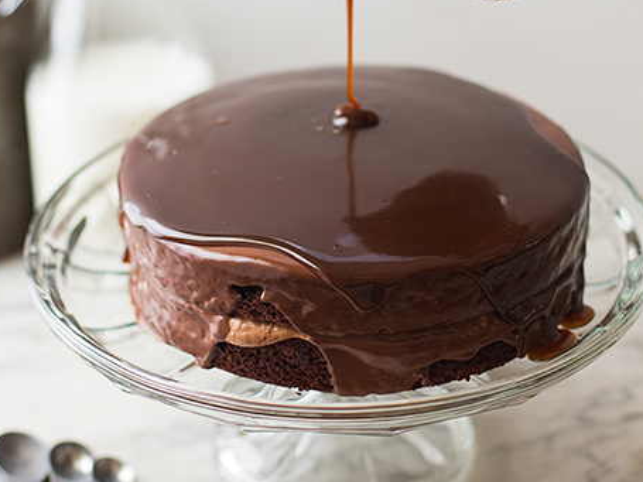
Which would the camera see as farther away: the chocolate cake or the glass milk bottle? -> The glass milk bottle.
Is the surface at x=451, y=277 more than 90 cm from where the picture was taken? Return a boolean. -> False
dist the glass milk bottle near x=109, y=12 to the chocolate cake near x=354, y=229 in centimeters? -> 27 cm.
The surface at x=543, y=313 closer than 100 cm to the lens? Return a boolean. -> True
